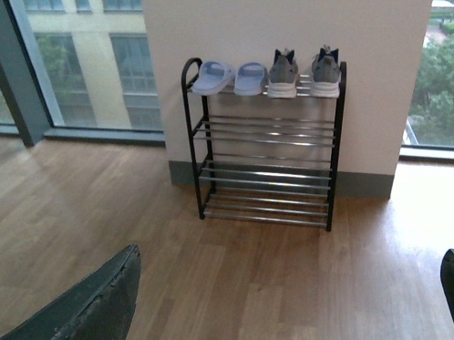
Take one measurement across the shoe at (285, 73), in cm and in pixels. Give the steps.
Actual size ~ 7.8 cm
Edge pixels: (270, 72), (297, 74)
Apparent size = sqrt((297 - 270)**2 + (74 - 72)**2) = 27 px
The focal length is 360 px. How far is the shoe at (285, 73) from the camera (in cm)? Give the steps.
Distance = focal length * actual size / apparent size = 360 * 7.8 / 27 = 104.0 cm
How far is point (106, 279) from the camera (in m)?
0.082
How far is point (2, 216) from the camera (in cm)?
144.4
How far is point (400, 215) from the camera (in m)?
1.341
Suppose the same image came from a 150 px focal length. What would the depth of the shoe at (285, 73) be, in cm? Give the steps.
Distance = focal length * actual size / apparent size = 150 * 7.8 / 27 = 43.3 cm
